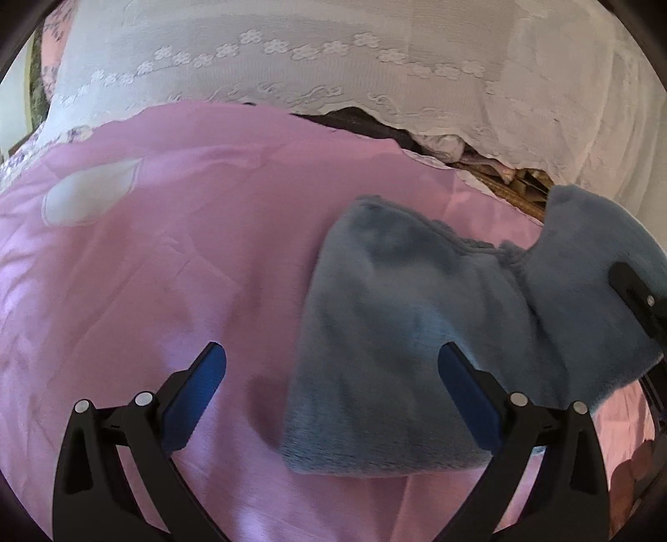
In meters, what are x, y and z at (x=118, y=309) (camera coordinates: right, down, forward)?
(-0.143, 0.024, 0.127)

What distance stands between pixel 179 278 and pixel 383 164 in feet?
1.05

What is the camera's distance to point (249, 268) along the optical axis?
0.19 meters

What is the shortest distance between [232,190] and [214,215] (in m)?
0.04

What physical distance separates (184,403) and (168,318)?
0.287 feet

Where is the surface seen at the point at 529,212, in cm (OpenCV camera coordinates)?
(46.9, -14.8, 46.4)

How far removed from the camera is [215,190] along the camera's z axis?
0.23 meters

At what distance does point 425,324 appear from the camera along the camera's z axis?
149 mm

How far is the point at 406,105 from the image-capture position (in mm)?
425

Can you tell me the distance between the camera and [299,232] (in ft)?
0.75

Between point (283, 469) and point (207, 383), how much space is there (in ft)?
0.23

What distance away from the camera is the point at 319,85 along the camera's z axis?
16.43 inches

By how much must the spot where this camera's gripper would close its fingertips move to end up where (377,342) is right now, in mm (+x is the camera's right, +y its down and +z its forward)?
(26, 4, 9)

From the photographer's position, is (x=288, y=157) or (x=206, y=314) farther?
(x=288, y=157)

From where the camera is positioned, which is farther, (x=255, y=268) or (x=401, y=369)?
(x=255, y=268)

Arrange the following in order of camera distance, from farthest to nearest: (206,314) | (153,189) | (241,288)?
(153,189), (241,288), (206,314)

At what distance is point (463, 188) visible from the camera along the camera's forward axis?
355mm

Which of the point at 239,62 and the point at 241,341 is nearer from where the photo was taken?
the point at 241,341

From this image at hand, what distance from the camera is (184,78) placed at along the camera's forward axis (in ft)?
1.24

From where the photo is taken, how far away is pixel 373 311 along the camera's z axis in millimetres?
151

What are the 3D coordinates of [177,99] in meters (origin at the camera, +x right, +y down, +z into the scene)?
(-0.356, -0.404, 0.411)

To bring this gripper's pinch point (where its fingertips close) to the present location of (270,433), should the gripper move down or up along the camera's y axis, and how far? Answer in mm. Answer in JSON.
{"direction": "down", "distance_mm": 54}

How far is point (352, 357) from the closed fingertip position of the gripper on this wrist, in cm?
1.5

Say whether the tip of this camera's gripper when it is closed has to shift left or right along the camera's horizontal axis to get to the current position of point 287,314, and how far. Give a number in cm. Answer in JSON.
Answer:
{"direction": "left", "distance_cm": 3.0}

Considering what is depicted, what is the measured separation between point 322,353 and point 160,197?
22.1 centimetres

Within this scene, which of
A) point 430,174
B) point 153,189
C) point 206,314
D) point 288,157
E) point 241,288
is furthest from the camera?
point 430,174

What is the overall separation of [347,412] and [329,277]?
83mm
